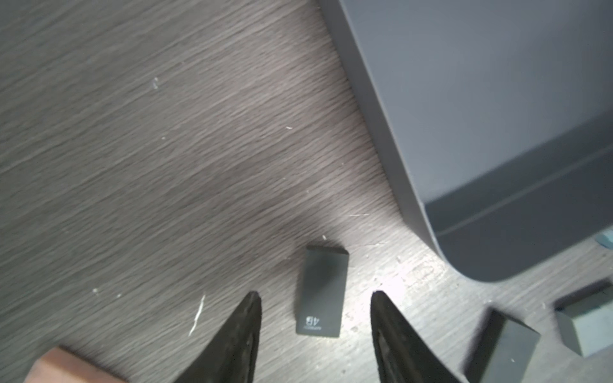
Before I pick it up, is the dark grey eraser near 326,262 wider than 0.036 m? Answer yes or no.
No
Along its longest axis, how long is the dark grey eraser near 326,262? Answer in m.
0.046
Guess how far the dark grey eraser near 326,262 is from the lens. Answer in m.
0.119
